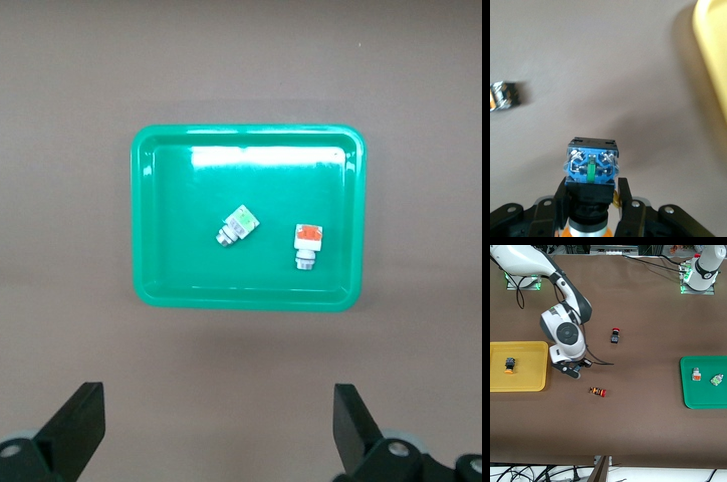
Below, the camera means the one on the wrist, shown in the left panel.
### Would the gripper have to move left or right to meet the green tray at (x=246, y=130)?
Right

### How far does the hand have to reach forward to get level with the orange block at (x=305, y=243)? A rough figure will do.
39 centimetres

### Figure out the distance from the fingertips to the green block at (x=241, y=224). A rough figure will do.
40 centimetres

### Estimate the distance between the camera and the green tray at (x=246, y=130). A rough figure will do.
54 centimetres

### how far to strafe and how far to raise or lower to aim at the orange block at (x=305, y=243)
A rough figure will do.
Right: 10 centimetres and up: 3 centimetres

